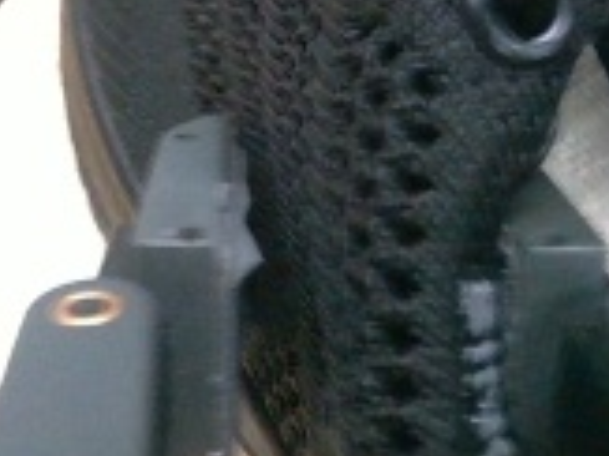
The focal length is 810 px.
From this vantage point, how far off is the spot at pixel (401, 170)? about 0.085 m
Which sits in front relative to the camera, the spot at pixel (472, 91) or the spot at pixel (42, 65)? the spot at pixel (472, 91)
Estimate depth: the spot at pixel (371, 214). about 0.087 m
